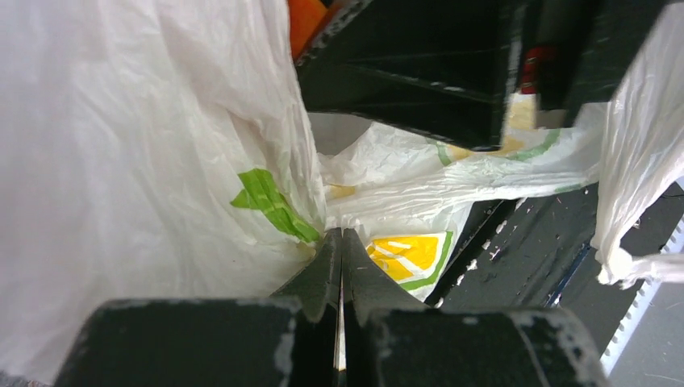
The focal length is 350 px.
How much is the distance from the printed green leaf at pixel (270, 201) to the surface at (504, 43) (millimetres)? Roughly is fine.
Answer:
107 millimetres
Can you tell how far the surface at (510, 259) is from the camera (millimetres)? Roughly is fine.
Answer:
226 millimetres
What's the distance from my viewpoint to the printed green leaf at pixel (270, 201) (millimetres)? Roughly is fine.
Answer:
150 millimetres
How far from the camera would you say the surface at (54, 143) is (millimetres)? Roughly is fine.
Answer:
149 millimetres
